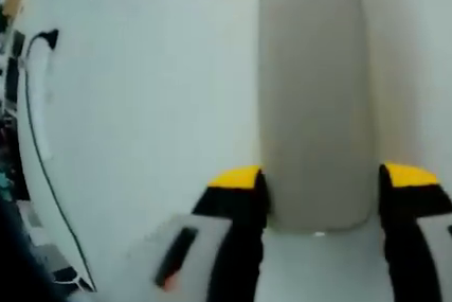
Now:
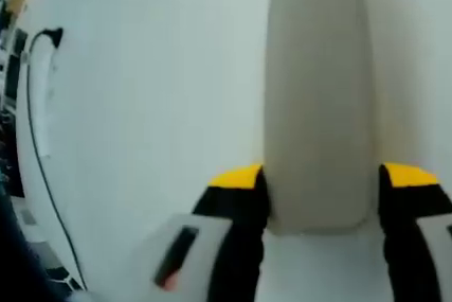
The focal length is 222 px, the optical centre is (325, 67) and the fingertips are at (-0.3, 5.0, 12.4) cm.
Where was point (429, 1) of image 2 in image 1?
out of view
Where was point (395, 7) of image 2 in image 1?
[389, 1]
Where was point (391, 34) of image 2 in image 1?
[384, 30]
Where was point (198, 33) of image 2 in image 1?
[189, 31]
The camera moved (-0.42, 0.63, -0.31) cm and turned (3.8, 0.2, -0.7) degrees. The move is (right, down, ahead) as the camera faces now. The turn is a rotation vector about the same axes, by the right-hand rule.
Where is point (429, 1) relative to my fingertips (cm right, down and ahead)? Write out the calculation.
Same point in image 1: out of view, so can't triangulate
Depth by eye ≈ 15.3 cm
Right of the camera ≈ 8.1 cm
Down from the camera ≈ -5.1 cm
From the fingertips = (right, down, depth) - fingertips = (8.1, -5.1, 15.3) - (-0.3, 5.0, 12.4) = (8.4, -10.1, 2.9) cm
Between the fingers? no
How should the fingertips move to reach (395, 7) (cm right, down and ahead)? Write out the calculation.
Same point in image 1: (389, 1)
Lens distortion: too large to triangulate
Depth by eye ≈ 15.1 cm
Right of the camera ≈ 5.1 cm
Down from the camera ≈ -4.3 cm
From the fingertips = (right, down, depth) - fingertips = (5.1, -4.3, 15.1) - (-0.3, 5.0, 12.4) = (5.4, -9.3, 2.7) cm
Between the fingers? no
